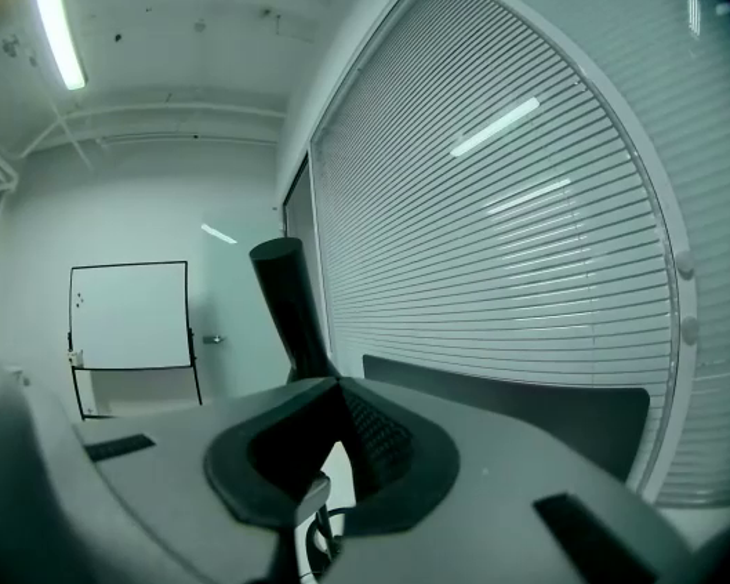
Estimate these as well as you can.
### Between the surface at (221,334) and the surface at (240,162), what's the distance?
183.0 cm.

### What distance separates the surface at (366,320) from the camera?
81.5 cm.

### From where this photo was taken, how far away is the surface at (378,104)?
62.4 cm.

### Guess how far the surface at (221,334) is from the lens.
160.5 cm.

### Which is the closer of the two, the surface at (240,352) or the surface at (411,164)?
The surface at (411,164).

